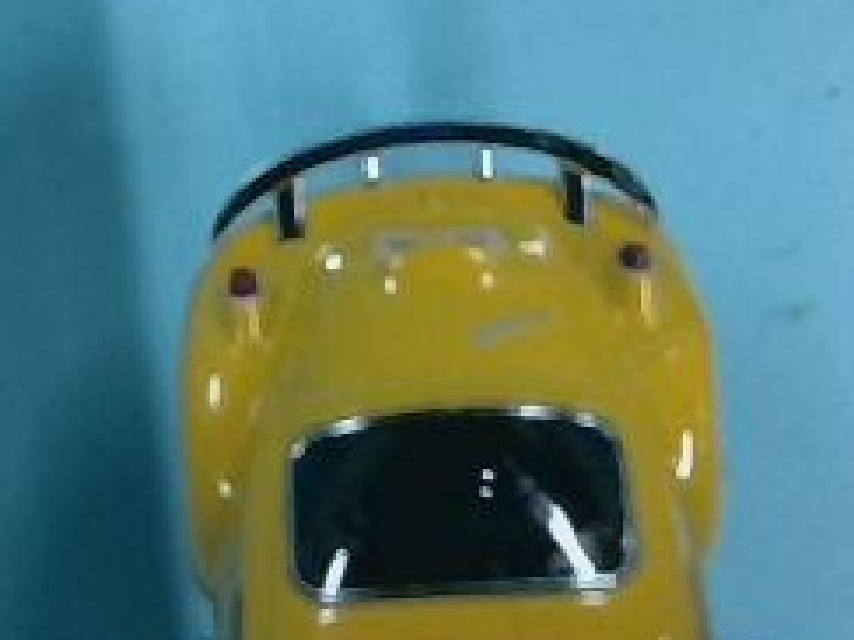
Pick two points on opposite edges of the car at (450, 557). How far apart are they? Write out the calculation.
Real span ≈ 4.6 cm
Edges: (194, 557), (705, 557)
Apparent span = 705 − 194 = 511 px
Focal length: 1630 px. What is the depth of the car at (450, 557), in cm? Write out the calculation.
Distance from the camera = focal length × real span ÷ apparent span = 1630 × 4.6 ÷ 511 = 14.7 cm
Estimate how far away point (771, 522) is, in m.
0.187
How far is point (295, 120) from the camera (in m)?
0.176
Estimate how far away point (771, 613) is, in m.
0.190
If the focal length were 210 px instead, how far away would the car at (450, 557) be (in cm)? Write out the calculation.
Distance from the camera = focal length × real span ÷ apparent span = 210 × 4.6 ÷ 511 = 1.9 cm
